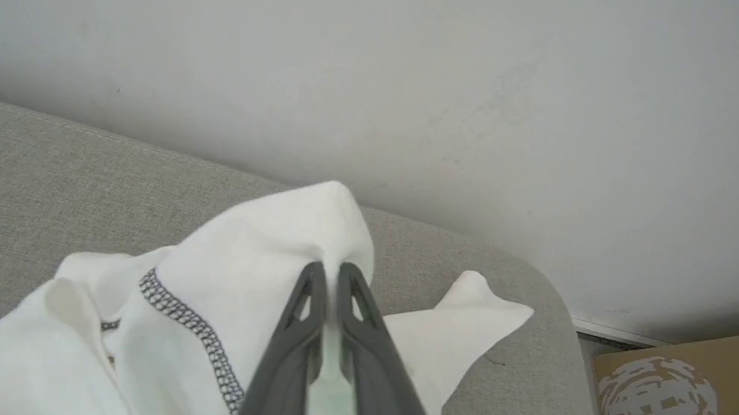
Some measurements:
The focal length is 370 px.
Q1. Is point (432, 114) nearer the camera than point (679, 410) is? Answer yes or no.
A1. yes

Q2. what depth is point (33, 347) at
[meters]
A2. 0.131 m

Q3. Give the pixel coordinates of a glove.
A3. not in this picture

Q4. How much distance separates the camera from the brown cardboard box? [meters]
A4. 0.582 m

